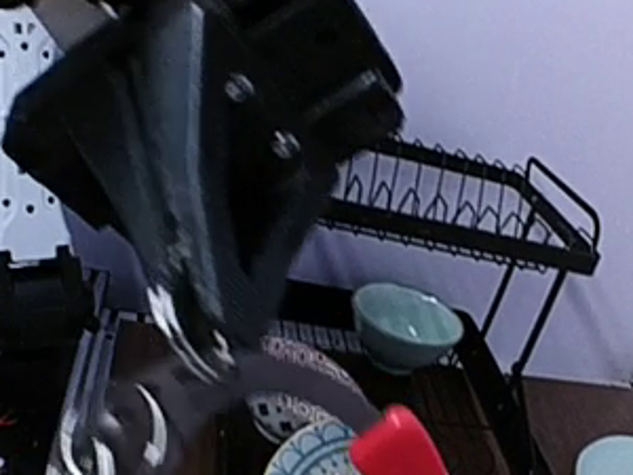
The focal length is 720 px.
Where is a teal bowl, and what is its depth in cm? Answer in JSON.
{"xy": [404, 326], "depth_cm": 75.7}
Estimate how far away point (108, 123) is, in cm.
15.6
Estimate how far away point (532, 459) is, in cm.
60.6
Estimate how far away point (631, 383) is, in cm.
92.5
